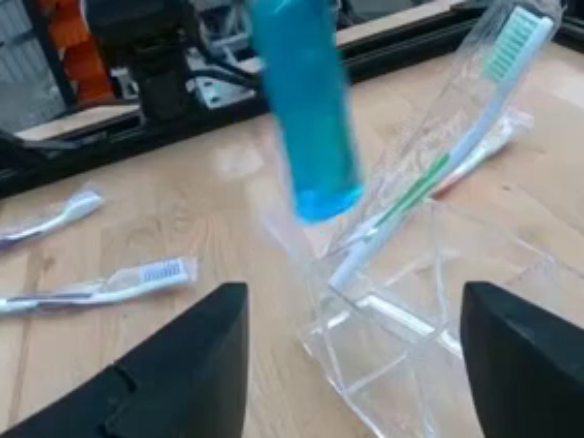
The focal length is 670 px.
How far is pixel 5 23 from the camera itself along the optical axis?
2.43 m

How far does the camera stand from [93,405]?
0.07 metres

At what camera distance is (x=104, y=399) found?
6.7 cm

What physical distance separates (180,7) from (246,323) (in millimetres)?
528

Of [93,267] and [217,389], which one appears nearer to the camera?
[217,389]

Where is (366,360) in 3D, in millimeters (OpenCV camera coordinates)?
(37, 70, 335)

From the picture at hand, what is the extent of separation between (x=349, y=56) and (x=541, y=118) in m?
0.23

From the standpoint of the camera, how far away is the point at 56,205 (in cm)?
57.7

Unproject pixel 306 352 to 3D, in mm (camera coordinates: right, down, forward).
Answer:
(7, 69, 353)

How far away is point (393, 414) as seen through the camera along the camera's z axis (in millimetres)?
303

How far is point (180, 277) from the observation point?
0.42 m

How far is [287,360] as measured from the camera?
35.0cm

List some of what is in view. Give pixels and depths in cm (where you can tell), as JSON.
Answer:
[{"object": "clear holder", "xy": [422, 325]}, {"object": "wrapped green toothbrush", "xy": [465, 98], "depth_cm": 26.7}]

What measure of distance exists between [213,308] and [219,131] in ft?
1.81

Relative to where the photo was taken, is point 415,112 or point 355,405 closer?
point 355,405

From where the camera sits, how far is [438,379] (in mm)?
315

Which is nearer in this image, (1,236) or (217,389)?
(217,389)

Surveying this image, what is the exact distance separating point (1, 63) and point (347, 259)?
256.7 centimetres
